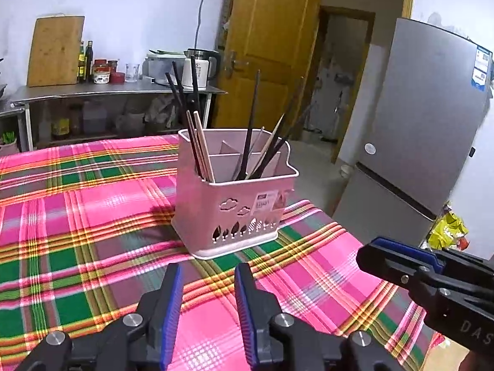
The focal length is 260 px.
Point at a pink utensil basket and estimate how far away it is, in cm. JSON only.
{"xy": [229, 216], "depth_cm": 31.7}
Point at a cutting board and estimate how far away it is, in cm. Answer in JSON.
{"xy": [56, 38], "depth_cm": 108.3}
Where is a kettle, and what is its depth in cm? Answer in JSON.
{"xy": [205, 70], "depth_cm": 132.2}
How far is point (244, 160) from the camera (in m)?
0.326
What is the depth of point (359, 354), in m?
0.056
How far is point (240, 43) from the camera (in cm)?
141.1
